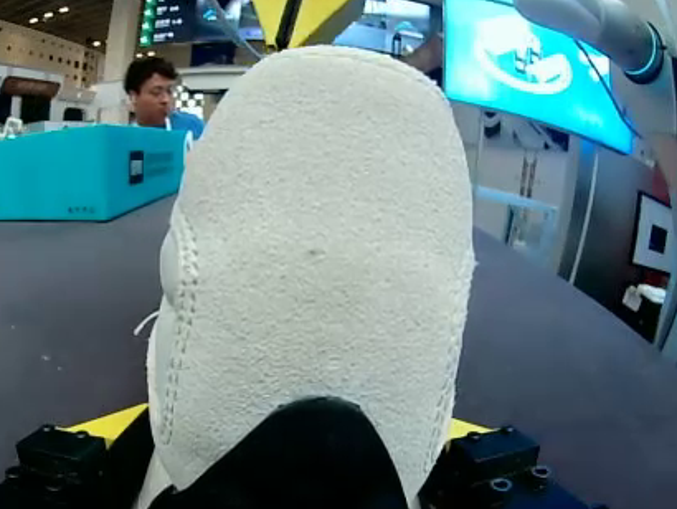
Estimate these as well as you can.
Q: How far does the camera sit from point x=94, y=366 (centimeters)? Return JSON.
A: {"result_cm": 14}
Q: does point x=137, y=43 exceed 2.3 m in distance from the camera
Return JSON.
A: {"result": true}
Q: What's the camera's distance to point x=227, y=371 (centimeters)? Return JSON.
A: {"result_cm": 6}
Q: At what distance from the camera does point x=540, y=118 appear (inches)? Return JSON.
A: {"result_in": 52}
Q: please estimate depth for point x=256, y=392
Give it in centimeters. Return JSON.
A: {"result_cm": 6}
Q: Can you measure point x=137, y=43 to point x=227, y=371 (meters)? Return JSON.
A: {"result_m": 7.05}
